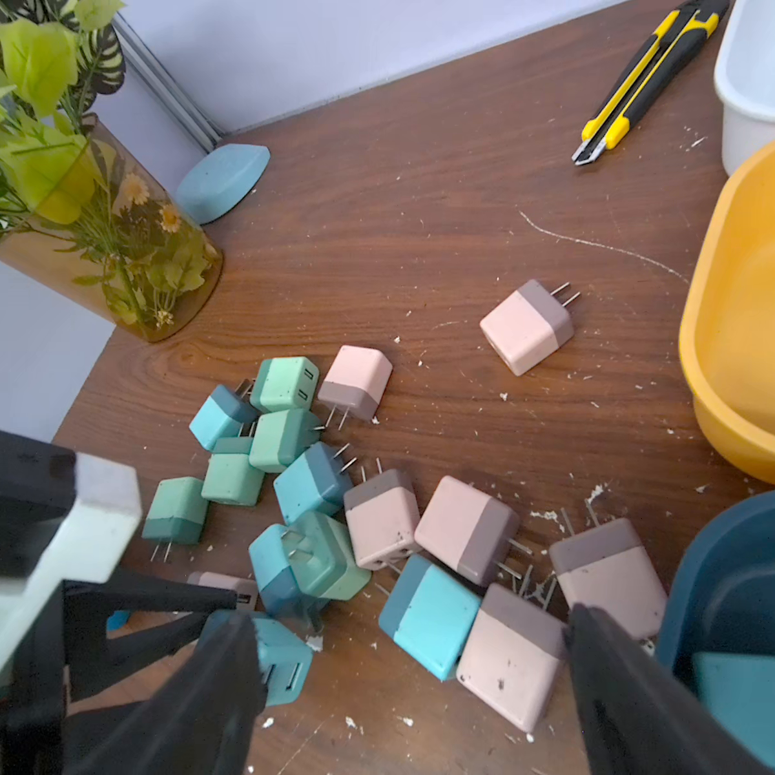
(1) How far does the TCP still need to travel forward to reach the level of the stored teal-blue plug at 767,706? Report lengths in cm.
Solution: 3.4 cm
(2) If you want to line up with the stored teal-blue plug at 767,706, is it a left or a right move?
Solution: right
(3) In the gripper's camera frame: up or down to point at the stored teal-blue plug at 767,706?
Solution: down
